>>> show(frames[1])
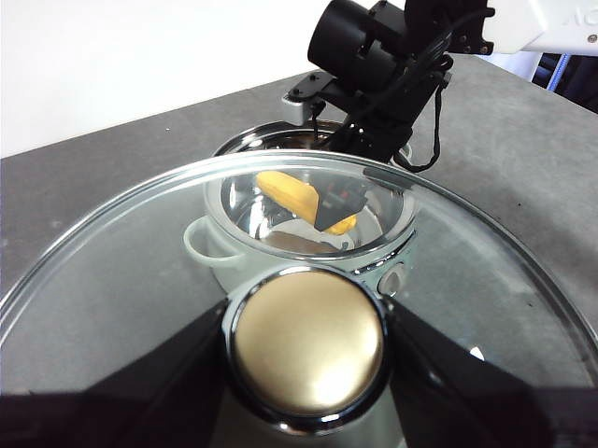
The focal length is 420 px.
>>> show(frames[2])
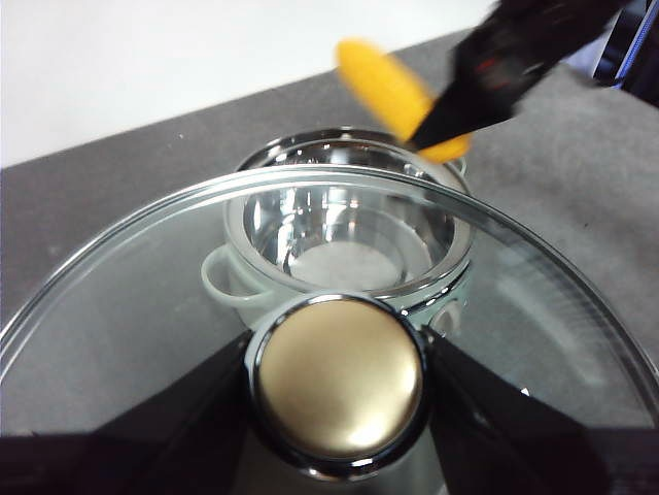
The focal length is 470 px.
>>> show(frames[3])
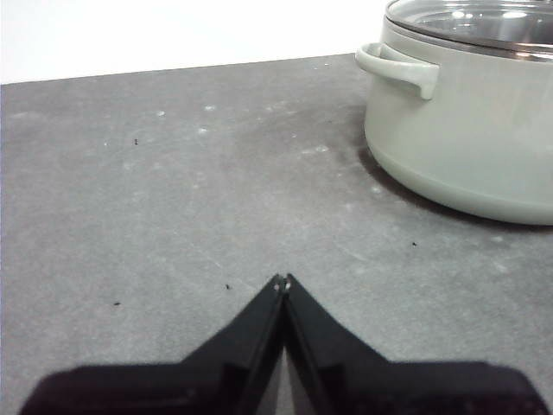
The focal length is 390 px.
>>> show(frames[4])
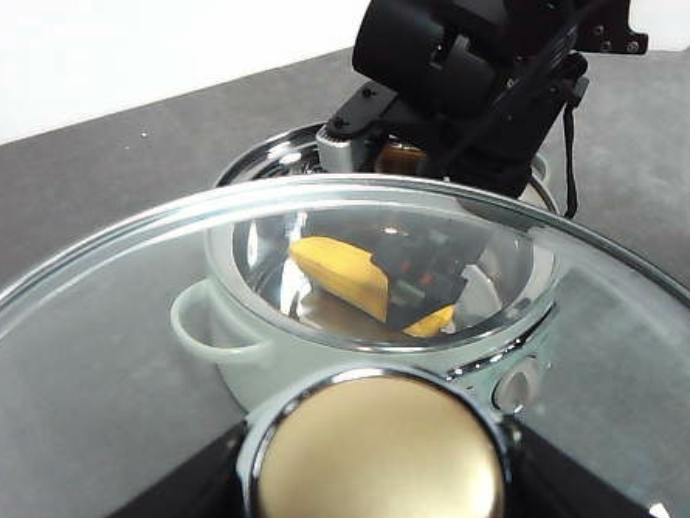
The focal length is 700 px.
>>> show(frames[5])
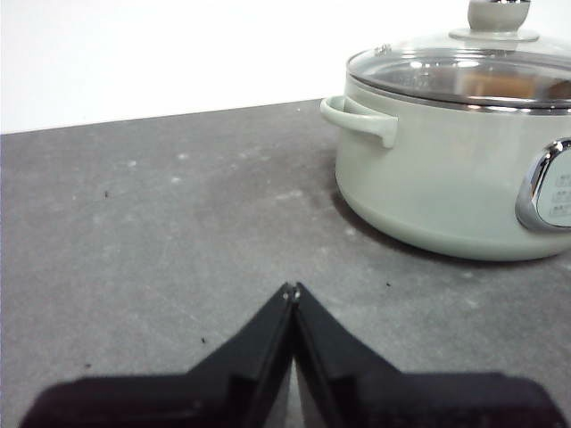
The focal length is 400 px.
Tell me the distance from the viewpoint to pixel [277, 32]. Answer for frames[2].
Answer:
about 78.2 centimeters
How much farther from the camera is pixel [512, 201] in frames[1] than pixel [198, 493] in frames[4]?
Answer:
55.6 centimeters
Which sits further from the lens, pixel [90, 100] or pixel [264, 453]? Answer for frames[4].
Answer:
pixel [90, 100]
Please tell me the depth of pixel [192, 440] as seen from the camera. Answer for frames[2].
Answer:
about 8.4 centimeters
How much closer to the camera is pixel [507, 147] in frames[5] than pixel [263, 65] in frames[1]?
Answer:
59.6 centimeters
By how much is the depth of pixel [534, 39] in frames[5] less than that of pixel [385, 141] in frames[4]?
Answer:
10.3 centimeters
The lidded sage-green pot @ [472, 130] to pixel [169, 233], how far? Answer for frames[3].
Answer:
about 23.9 centimeters
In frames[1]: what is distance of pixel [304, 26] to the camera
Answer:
about 86.8 centimeters
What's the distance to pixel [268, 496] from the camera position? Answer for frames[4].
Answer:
about 9.9 centimeters
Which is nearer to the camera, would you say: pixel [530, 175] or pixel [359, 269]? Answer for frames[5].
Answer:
pixel [530, 175]
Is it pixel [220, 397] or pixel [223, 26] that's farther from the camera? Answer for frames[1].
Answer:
pixel [223, 26]
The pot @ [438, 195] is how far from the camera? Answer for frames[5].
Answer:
about 30.5 centimeters
